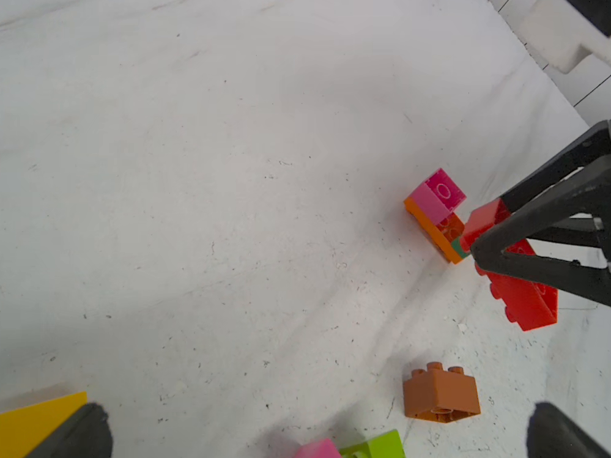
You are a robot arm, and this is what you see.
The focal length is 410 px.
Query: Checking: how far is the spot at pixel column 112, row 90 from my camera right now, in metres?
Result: 0.272 metres
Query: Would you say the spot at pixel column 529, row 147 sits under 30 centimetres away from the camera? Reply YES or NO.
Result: NO
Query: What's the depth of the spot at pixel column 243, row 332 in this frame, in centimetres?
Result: 23.8 centimetres
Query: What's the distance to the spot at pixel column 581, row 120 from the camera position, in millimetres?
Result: 601 millimetres
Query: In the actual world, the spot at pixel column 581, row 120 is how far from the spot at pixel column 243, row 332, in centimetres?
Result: 61.5 centimetres
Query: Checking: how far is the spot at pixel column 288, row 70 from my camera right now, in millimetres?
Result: 362 millimetres
